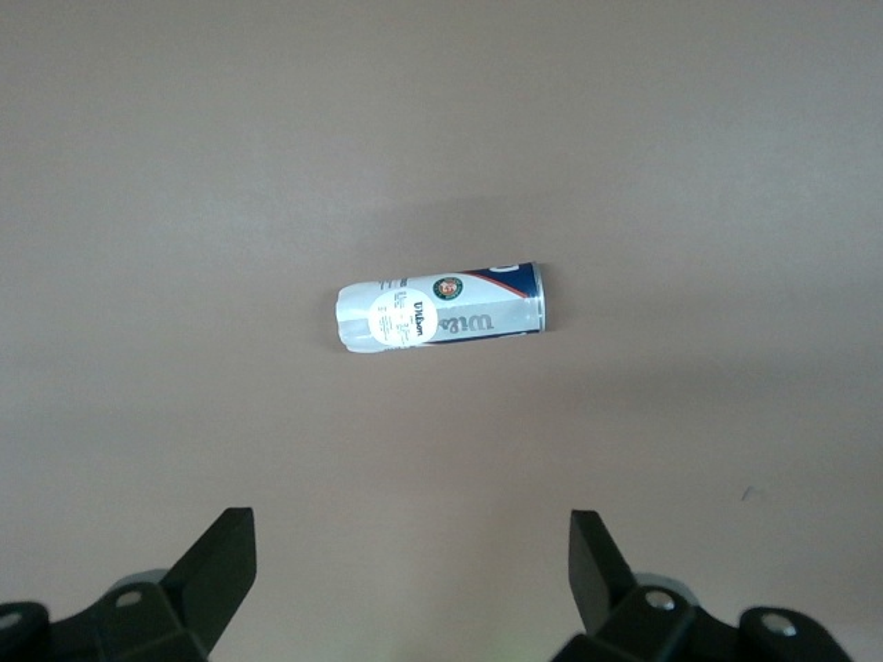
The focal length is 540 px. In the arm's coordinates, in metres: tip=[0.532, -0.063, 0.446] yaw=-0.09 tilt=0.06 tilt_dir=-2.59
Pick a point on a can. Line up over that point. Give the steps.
Can: pixel (455, 306)
Spot straight below the gripper: (455, 343)
Error right in the picture ≈ 0.004 m
Error up in the picture ≈ 0.046 m
Picture right, in the arm's axes = (cos(yaw), sin(yaw)) = (cos(-0.09), sin(-0.09)) = (0.996, -0.090)
Picture up, in the arm's axes = (-sin(yaw), cos(yaw)) = (0.090, 0.996)
Move = error right × picture right + error up × picture up = 0.004 × (0.996, -0.090) + 0.046 × (0.090, 0.996) = (0.008, 0.045) m
New position = tip + move = (0.532, -0.063) + (0.008, 0.045) = (0.540, -0.018) m
Distance to move = √(0.008² + 0.045²) = 0.046 m
Already lined up (within 0.02 m)? 0.046 ≥ 0.02, so no
